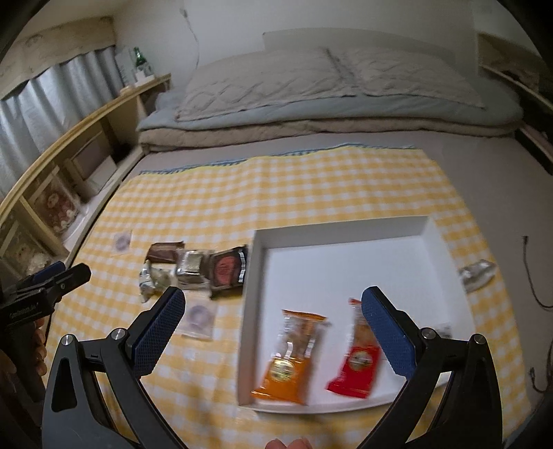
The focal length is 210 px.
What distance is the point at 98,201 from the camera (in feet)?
1.871

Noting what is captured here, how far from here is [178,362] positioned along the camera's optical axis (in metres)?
0.250

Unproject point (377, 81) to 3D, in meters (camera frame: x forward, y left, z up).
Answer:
(0.584, -0.394, 0.539)

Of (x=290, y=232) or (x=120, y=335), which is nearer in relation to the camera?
(x=120, y=335)

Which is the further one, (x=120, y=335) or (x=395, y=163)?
(x=395, y=163)

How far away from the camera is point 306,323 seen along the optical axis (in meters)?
0.252

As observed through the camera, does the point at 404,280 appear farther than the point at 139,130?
No

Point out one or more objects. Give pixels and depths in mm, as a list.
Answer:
- shallow white tray [346, 228]: 329 mm
- red packet [355, 366]: 195 mm
- orange packet [290, 359]: 223 mm

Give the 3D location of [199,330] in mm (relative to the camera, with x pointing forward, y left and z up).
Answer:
(285, 111, -158)

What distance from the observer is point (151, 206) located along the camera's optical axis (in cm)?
51.4

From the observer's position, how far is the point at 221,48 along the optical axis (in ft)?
2.545

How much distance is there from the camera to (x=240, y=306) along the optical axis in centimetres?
30.5

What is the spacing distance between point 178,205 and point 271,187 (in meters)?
0.236

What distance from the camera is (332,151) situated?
1.706ft

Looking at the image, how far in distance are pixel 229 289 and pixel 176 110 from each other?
2.485ft

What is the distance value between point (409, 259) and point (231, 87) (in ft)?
2.632

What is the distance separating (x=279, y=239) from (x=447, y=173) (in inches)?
19.82

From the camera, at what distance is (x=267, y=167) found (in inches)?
20.64
